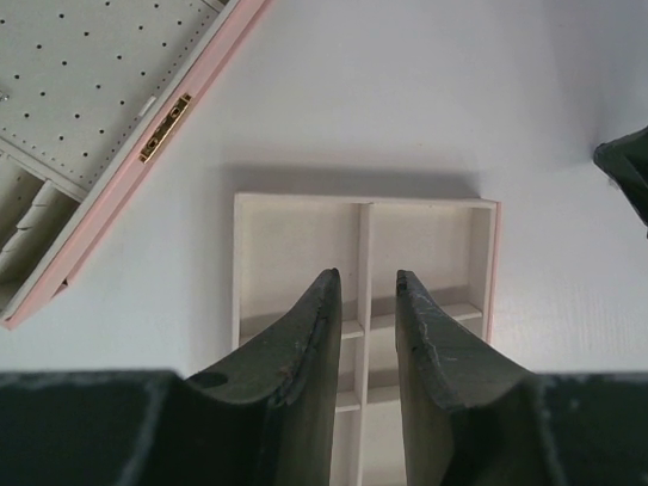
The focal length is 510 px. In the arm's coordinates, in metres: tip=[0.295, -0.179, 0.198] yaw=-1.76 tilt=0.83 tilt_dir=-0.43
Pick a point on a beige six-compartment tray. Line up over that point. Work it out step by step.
Beige six-compartment tray: pixel (2, 180)
Spot straight below the gripper: (299, 226)
Error right in the picture: about -0.138 m
Error up in the picture: about 0.032 m
Picture right, in the arm's axes = (cos(yaw), sin(yaw)) = (cos(-1.76), sin(-1.76)) = (-0.188, -0.982)
Picture up, in the arm's axes = (-sin(yaw), cos(yaw)) = (0.982, -0.188)
Move = error right * picture right + error up * picture up = -0.138 * (-0.188, -0.982) + 0.032 * (0.982, -0.188) = (0.057, 0.130) m
New position = tip + move = (0.295, -0.179) + (0.057, 0.130) = (0.352, -0.049) m
Length of the move = sqrt(0.057^2 + 0.130^2) = 0.142 m
Already lined up (within 0.02 m)? 0.142 >= 0.02, so no
